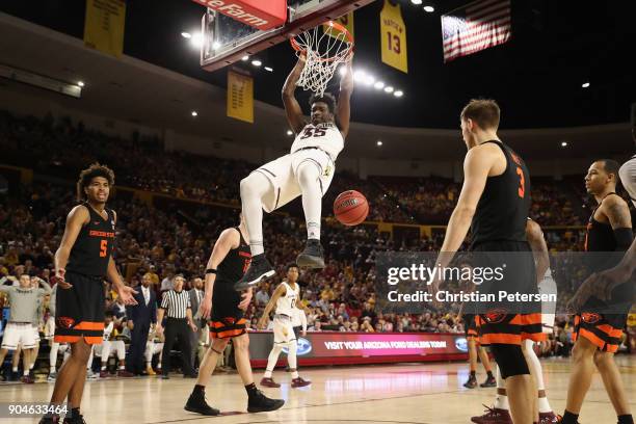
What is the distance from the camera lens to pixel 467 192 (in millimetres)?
3213

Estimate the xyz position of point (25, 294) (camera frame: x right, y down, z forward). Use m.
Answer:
(-5.11, 1.44, 10.18)

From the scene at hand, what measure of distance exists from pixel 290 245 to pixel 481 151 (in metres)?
20.5

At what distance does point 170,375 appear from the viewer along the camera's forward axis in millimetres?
12016

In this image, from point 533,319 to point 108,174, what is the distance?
12.3 feet

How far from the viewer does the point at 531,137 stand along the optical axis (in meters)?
29.1

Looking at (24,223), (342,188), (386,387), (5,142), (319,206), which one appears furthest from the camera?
(342,188)

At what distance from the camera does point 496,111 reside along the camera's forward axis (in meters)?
3.65

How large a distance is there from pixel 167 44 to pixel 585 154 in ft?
77.4

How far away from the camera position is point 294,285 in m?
10.5

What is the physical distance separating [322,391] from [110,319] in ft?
17.4

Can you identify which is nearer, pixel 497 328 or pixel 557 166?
pixel 497 328

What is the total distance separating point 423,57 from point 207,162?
1211 cm

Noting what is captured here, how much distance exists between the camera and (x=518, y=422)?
3.08 meters

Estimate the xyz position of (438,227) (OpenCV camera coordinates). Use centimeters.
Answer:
(641, 80, 3111)

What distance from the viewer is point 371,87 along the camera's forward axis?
77.5 feet

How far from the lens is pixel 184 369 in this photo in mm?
11547

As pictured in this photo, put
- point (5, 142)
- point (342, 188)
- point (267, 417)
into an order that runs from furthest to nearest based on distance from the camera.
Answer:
point (342, 188)
point (5, 142)
point (267, 417)

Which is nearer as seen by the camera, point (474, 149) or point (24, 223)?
point (474, 149)

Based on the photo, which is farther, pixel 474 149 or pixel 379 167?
pixel 379 167

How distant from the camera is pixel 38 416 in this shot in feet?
18.7

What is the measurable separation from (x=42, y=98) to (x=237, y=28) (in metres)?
19.9

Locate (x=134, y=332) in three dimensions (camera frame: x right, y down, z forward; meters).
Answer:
(-3.61, 2.36, 11.48)
